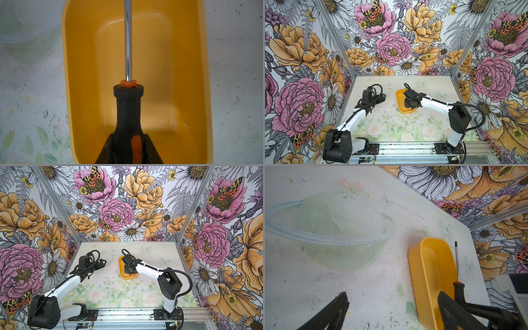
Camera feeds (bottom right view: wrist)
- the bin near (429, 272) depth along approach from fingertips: 19.7 centimetres
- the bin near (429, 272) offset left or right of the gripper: 13.2 centimetres right
